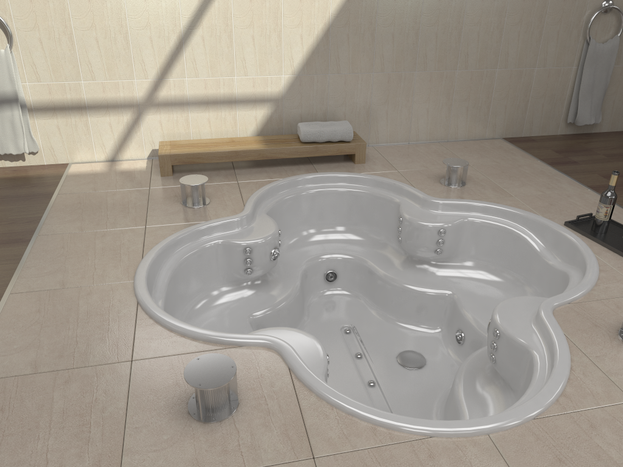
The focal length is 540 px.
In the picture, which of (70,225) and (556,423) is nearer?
(556,423)

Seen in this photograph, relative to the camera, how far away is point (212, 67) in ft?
11.0

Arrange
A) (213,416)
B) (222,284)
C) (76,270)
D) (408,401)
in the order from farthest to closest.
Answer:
(222,284), (408,401), (76,270), (213,416)

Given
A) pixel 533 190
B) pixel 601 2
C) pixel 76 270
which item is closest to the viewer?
pixel 76 270

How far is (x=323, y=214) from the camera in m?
3.31

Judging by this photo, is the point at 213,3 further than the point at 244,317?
Yes

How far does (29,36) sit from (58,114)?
45 cm

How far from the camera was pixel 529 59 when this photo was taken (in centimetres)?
378

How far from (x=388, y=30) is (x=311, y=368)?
8.09 ft

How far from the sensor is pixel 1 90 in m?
3.07

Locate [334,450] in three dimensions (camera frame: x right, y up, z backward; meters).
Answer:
(0.06, -0.59, -1.46)

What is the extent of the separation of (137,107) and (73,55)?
0.45 m

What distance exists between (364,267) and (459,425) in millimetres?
1690

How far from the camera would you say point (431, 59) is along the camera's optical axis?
363 cm

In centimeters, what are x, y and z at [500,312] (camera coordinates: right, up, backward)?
(75, -31, -213)

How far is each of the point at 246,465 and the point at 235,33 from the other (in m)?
2.62

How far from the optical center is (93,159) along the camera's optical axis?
11.3 ft

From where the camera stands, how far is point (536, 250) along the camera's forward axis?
2.73 m

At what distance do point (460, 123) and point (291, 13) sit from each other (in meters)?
1.44

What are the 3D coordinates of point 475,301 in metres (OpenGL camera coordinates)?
(0.85, -0.35, -2.81)

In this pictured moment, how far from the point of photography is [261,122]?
3.56 meters

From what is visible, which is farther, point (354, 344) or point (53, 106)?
point (53, 106)

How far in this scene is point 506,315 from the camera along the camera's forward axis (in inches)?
83.0
